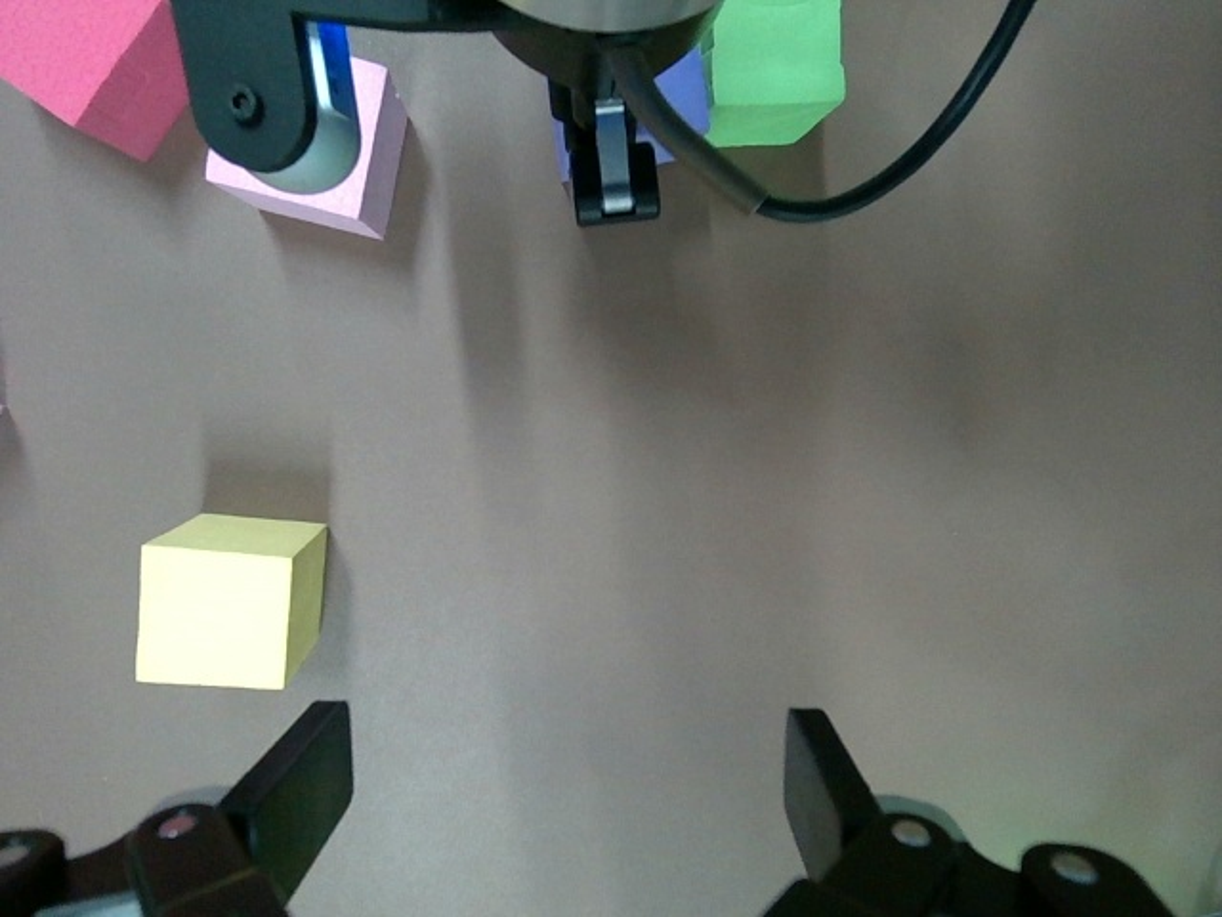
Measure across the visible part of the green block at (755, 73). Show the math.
Physical size ≈ 6.1 cm
Endpoints: (707, 75), (845, 71)
Apparent size = sqrt((845 - 707)^2 + (75 - 71)^2) = 138 px
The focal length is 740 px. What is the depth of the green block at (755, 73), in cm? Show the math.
Depth = focal length * physical size / apparent size = 740 * 6.1 / 138 = 32.7 cm
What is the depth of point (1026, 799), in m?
0.465
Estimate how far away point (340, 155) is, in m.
0.158
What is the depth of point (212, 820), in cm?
10.6
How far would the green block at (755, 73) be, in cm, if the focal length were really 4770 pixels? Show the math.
Depth = focal length * physical size / apparent size = 4770 * 6.1 / 138 = 210.8 cm
